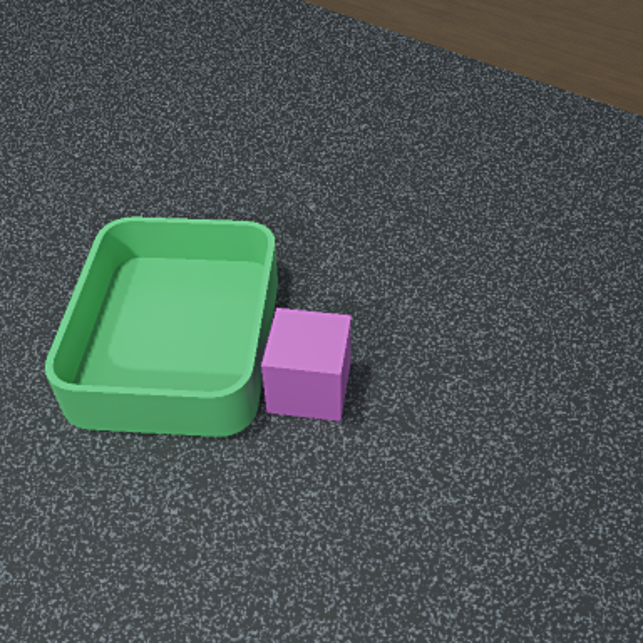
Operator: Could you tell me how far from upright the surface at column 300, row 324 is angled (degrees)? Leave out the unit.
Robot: 90
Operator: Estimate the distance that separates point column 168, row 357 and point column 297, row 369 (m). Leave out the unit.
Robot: 0.074
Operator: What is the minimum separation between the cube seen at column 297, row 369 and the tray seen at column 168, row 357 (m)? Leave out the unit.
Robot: 0.004
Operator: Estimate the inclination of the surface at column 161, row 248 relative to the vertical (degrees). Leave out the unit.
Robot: 1
